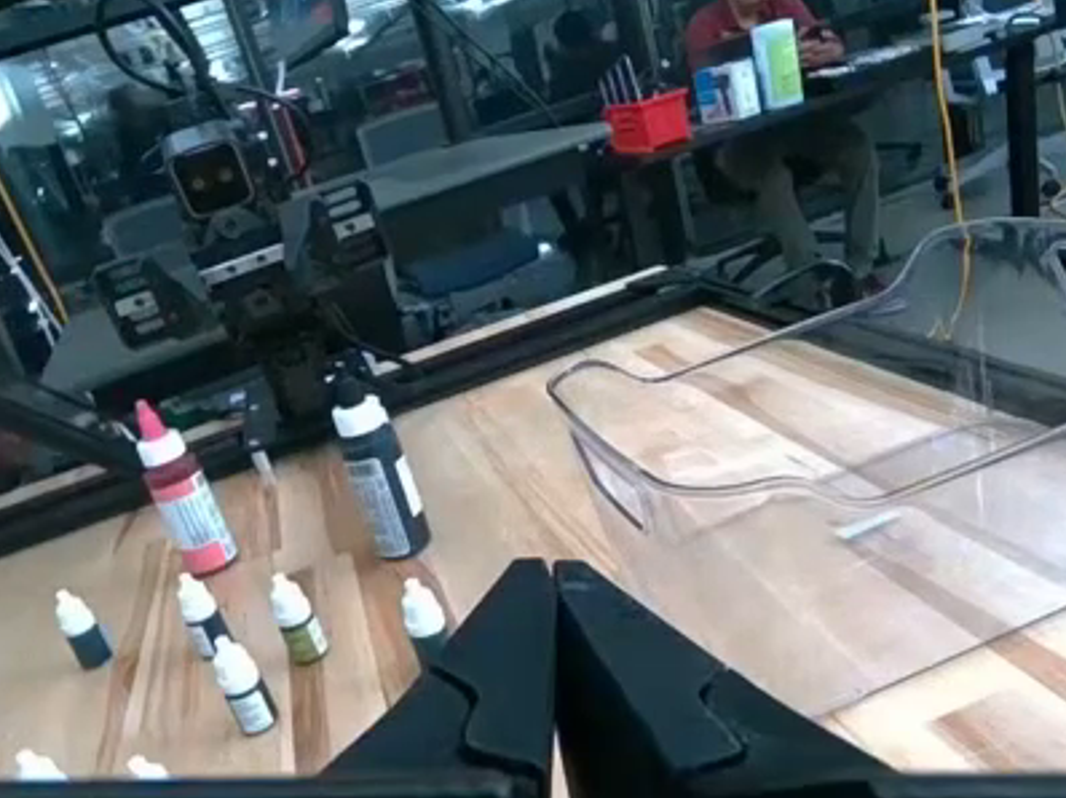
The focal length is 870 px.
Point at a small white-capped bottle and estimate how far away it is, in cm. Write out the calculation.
Location: (237, 670)
Edge pixels: (220, 641), (264, 730)
Size in the image = √((264 - 220)² + (730 - 641)²) = 99 px
Physical size ≈ 4.4 cm
Distance = focal length × physical size / size in the image = 870 × 4.4 / 99 = 38.7 cm
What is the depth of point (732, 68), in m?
2.45
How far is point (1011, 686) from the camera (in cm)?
29.3
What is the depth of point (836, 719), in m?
0.30
